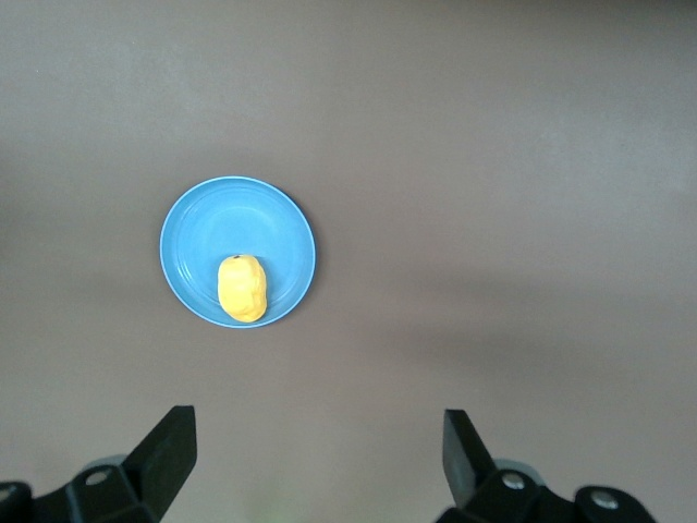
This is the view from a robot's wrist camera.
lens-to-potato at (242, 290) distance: 52.0cm
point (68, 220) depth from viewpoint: 55.1cm
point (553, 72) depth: 51.6cm
